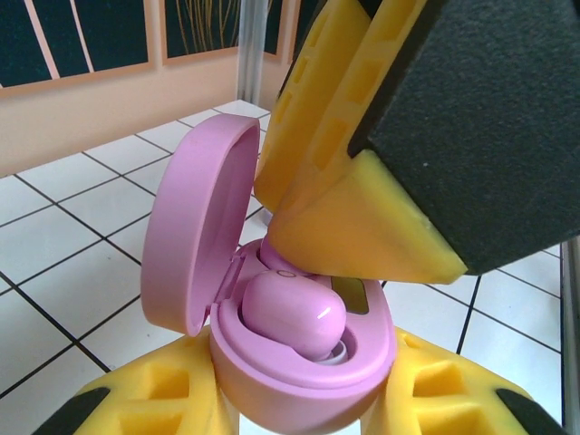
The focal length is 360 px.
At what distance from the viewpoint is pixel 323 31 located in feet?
0.31

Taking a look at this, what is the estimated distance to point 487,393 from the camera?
2.39 inches

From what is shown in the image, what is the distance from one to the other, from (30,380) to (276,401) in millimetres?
325

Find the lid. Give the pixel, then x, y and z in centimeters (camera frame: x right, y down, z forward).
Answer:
(195, 236), at (-1.3, 0.2, 5.1)

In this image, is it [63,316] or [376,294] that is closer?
[376,294]

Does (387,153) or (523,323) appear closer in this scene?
(387,153)

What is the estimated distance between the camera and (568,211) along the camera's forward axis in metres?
0.06

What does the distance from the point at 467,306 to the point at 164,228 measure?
45.2 cm

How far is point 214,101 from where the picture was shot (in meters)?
0.81

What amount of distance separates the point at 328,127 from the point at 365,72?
0.49 inches

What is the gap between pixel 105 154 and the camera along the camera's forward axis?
57.3 cm

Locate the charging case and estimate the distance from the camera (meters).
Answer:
(298,381), 0.060 meters

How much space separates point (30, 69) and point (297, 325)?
0.58 metres

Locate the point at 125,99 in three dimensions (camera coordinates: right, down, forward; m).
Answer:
(-0.280, -0.207, 0.613)

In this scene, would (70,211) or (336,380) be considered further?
(70,211)

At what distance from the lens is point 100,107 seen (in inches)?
22.79

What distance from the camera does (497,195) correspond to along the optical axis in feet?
0.20

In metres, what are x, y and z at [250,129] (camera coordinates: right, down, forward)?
(-0.008, -0.020, 0.080)

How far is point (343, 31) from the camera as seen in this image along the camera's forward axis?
91 millimetres
